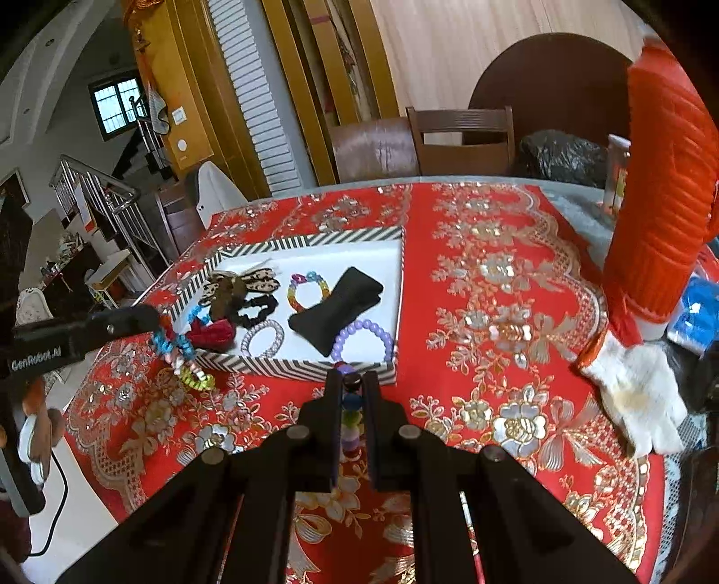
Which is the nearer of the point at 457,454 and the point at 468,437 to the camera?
the point at 457,454

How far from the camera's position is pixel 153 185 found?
2698mm

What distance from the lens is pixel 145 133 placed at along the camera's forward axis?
242.4cm

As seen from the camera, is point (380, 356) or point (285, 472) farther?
point (380, 356)

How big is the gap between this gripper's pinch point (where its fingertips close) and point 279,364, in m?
0.131

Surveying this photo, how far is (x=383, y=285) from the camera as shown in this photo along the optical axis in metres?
0.336

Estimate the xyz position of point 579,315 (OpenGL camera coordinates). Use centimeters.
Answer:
(26.0, -0.9, -22.6)

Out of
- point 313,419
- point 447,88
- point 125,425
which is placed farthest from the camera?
point 447,88

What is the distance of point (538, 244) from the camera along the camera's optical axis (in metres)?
0.330

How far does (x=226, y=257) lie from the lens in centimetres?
46.3

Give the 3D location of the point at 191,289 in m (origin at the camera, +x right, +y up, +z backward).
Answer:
(-0.253, 0.030, -0.397)

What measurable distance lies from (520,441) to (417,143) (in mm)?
958

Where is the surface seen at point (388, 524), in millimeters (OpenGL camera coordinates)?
(29, -153, -148)

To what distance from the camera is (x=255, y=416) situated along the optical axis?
241 mm

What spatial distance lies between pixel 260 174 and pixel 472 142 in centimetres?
100.6

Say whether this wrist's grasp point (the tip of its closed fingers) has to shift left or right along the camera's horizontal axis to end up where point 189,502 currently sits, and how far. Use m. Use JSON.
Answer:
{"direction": "left", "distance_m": 0.042}

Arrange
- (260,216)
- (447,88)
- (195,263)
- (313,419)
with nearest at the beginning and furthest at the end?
(313,419) → (195,263) → (260,216) → (447,88)

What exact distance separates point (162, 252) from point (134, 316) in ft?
8.308

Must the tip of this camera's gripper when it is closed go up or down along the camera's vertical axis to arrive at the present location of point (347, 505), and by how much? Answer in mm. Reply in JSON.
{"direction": "down", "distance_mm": 109}

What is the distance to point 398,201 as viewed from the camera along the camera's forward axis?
52.3 cm

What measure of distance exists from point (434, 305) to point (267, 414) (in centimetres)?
20.9

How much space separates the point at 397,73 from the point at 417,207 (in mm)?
846

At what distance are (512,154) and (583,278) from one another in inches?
29.82

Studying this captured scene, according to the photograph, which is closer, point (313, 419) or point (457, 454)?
point (457, 454)

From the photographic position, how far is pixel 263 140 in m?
1.086

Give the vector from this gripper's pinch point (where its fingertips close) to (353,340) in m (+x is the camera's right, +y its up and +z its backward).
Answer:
(0.005, 0.003, -0.153)

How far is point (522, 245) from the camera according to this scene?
0.337 m
